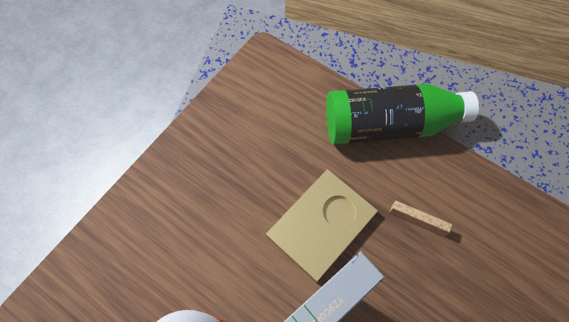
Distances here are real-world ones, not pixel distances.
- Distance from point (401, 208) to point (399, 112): 0.09 meters
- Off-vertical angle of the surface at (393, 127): 29 degrees
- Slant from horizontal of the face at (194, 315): 66 degrees
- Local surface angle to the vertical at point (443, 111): 50 degrees
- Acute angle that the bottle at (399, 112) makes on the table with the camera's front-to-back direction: 84 degrees
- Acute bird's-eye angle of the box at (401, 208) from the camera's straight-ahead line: 66 degrees
